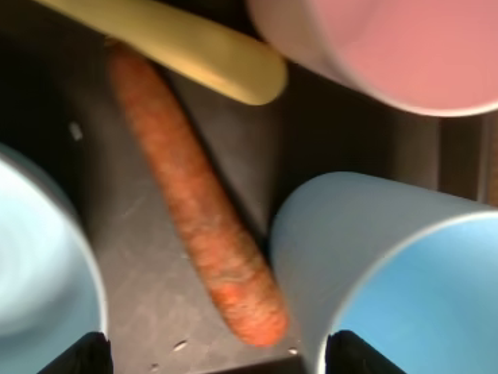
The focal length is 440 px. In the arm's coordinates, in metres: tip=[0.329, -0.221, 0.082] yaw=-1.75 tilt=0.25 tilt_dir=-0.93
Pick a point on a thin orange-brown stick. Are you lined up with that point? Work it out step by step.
Thin orange-brown stick: at (226, 254)
Spot straight below the gripper: (180, 241)
Offset right in the picture ≈ 0.017 m
Offset up in the picture ≈ -0.004 m
Picture right, in the arm's axes = (cos(yaw), sin(yaw)) = (cos(-1.75), sin(-1.75)) = (-0.178, -0.984)
Picture up, in the arm's axes = (-sin(yaw), cos(yaw)) = (0.984, -0.178)
Move = offset right · picture right + offset up · picture up = 0.017 · (-0.178, -0.984) + (-0.004) · (0.984, -0.178) = (-0.007, -0.016) m
New position = tip + move = (0.329, -0.221) + (-0.007, -0.016) = (0.322, -0.237) m
Length of the move = √((-0.007)² + (-0.016)²) = 0.017 m
Lined up (within 0.02 m)? 0.017 < 0.02, so yes
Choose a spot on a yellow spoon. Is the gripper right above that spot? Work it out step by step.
Yellow spoon: at (216, 56)
Spot straight below the gripper: (180, 241)
Offset right in the picture ≈ 0.015 m
Offset up in the picture ≈ 0.065 m
Picture right, in the arm's axes = (cos(yaw), sin(yaw)) = (cos(-1.75), sin(-1.75)) = (-0.178, -0.984)
Picture up, in the arm's axes = (-sin(yaw), cos(yaw)) = (0.984, -0.178)
Move = offset right · picture right + offset up · picture up = 0.015 · (-0.178, -0.984) + 0.065 · (0.984, -0.178) = (0.061, -0.026) m
New position = tip + move = (0.329, -0.221) + (0.061, -0.026) = (0.390, -0.247) m
Length of the move = √(0.061² + (-0.026)²) = 0.066 m
Lined up (within 0.02 m)? 0.066 ≥ 0.02, so no
